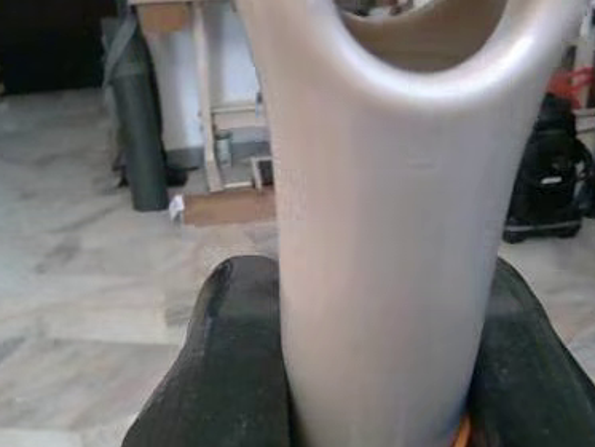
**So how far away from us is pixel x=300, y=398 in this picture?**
approx. 66 mm

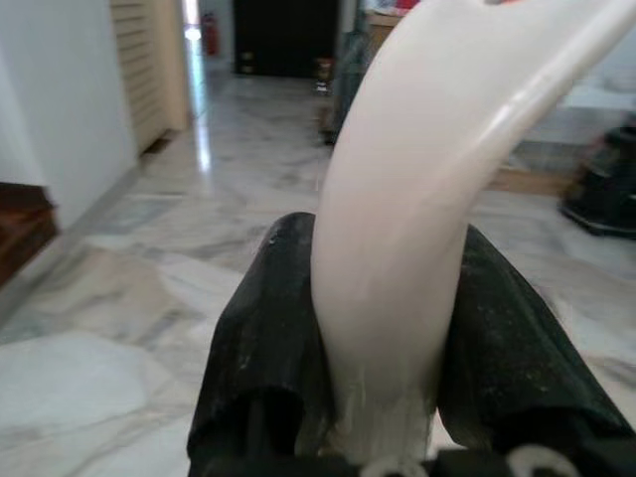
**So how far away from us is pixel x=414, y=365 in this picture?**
approx. 63 mm

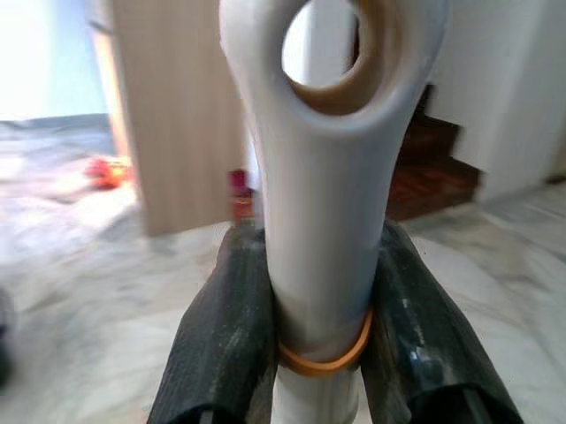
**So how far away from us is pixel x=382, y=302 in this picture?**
approx. 64 mm

